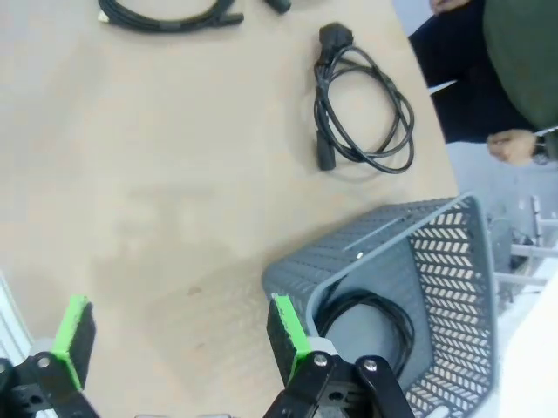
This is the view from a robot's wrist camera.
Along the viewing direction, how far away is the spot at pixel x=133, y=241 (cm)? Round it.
I'd say 31 cm.
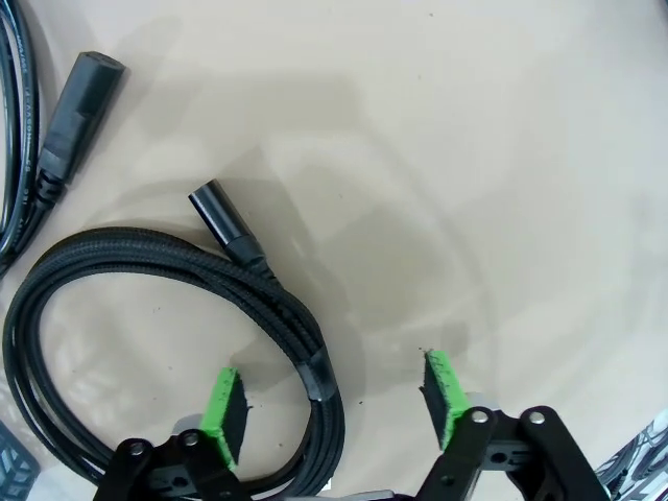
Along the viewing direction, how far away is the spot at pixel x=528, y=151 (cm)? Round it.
I'd say 14 cm.
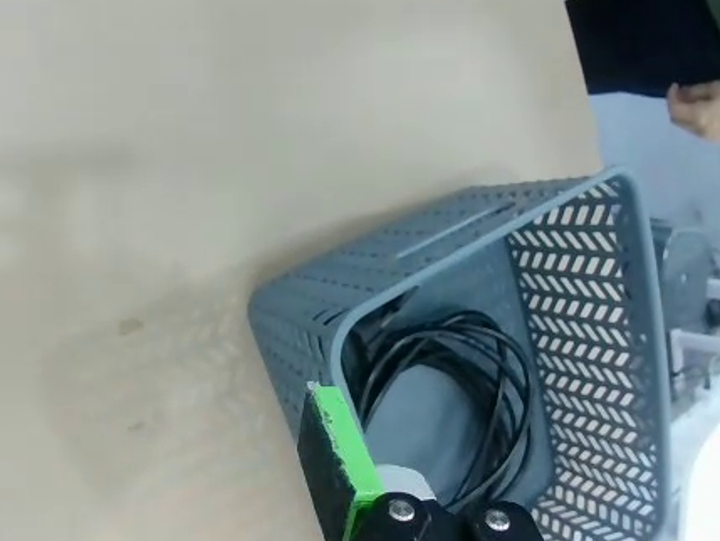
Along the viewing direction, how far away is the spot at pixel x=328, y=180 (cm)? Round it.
I'd say 34 cm.
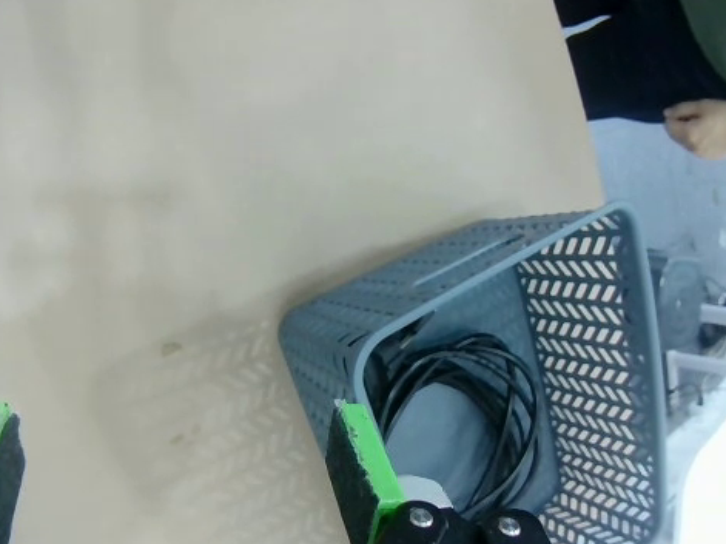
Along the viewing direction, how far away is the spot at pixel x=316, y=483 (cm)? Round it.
I'd say 34 cm.
